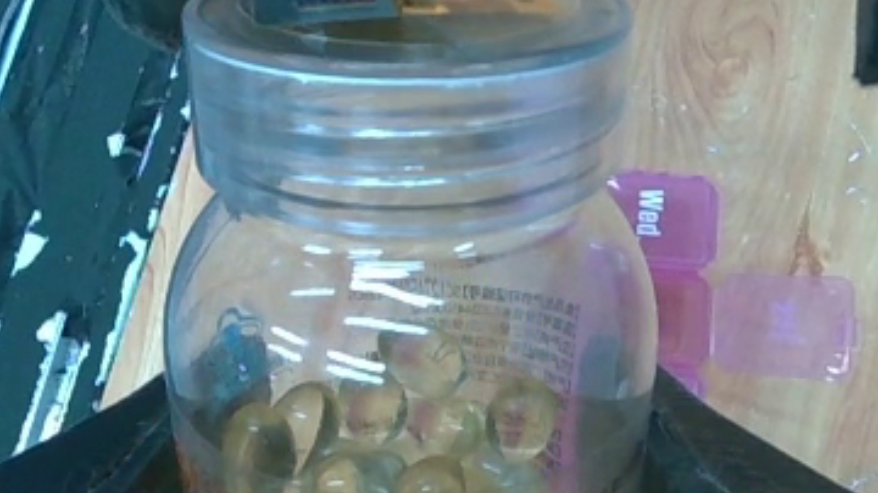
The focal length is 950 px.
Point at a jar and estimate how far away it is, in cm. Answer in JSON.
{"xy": [410, 320], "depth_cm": 7.7}
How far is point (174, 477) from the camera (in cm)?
10.2
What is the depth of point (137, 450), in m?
0.096
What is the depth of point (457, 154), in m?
0.071
